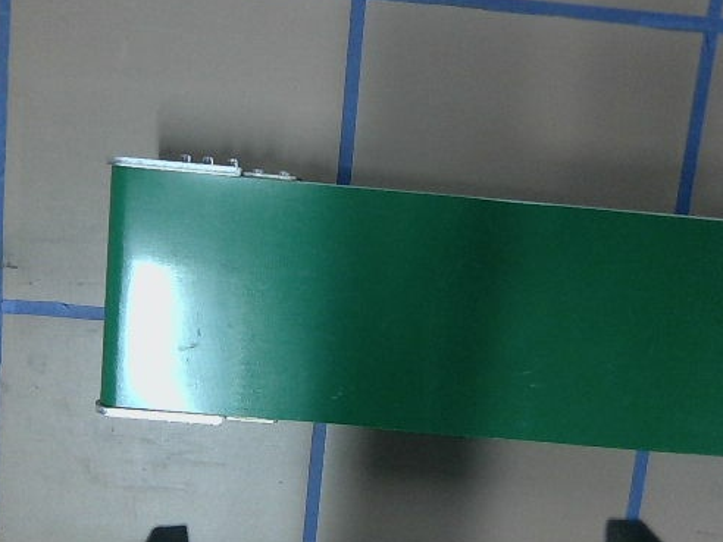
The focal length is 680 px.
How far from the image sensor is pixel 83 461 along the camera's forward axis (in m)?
0.498

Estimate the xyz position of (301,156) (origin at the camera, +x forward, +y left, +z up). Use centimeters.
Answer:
(48.0, 4.2, 8.1)

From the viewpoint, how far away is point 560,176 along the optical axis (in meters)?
0.489

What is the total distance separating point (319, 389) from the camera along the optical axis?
42.5cm

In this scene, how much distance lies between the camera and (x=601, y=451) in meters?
0.511

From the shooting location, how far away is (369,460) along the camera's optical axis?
505mm

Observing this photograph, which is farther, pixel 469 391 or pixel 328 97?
pixel 328 97

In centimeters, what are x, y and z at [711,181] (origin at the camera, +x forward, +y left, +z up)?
(49.3, -25.0, 6.4)

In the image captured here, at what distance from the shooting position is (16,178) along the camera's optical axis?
0.475 metres

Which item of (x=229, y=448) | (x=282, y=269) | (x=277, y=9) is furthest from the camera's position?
(x=229, y=448)

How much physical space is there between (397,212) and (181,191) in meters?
0.132

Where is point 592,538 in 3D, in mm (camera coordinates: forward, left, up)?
(518, -176, -204)

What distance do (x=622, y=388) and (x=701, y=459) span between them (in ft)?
0.461

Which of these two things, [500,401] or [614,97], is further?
[614,97]

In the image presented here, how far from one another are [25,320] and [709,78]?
0.516 m

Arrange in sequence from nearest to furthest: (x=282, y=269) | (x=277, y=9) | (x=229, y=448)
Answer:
(x=282, y=269)
(x=277, y=9)
(x=229, y=448)

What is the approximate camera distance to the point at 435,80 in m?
0.479

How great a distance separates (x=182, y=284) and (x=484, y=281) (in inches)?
7.33

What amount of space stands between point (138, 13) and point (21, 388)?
0.281 meters

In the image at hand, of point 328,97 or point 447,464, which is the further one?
point 447,464

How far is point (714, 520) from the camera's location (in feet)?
1.707

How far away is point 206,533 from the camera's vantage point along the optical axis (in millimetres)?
507

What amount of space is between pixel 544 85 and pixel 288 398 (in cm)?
27.8
